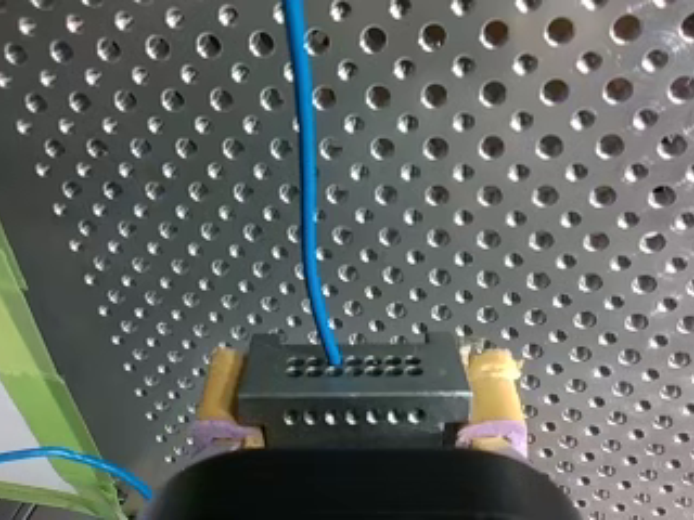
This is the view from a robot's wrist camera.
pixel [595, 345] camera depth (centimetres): 28.2
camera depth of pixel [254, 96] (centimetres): 24.6
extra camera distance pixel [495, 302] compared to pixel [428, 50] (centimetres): 5.7
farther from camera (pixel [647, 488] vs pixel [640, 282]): pixel [647, 488]
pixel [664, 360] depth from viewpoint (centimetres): 28.0
